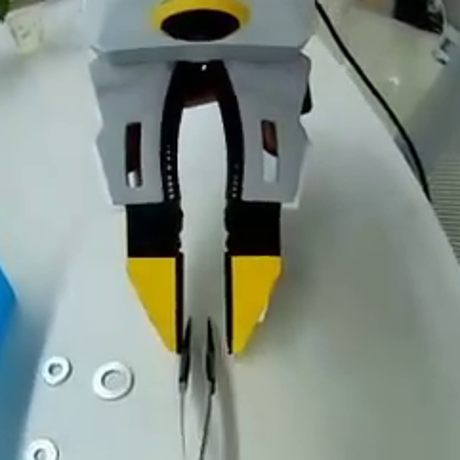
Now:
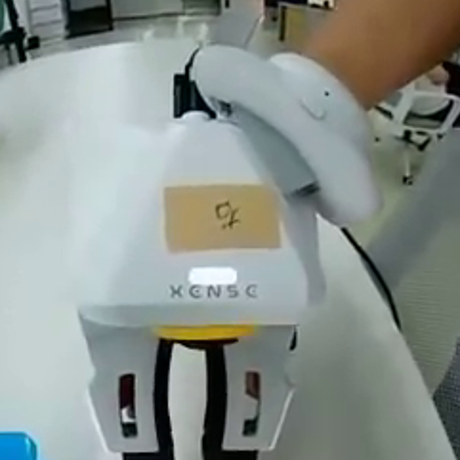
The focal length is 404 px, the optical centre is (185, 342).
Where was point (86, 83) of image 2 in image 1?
hidden
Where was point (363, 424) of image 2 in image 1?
[379, 278]
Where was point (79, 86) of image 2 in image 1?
hidden
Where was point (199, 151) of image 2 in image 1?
moved
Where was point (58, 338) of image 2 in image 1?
[61, 179]
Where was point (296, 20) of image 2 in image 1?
out of view
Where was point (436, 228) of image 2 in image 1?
out of view
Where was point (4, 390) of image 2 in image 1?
out of view
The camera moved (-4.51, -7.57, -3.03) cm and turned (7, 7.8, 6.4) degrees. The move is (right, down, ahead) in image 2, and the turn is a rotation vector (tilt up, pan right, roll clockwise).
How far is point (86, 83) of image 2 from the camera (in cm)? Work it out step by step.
In image 1: hidden, so can't triangulate
Estimated depth ≈ 83.4 cm
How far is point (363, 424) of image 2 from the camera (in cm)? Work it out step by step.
In image 1: (379, 278)
Lens distortion: too large to triangulate
Estimated depth ≈ 25.3 cm
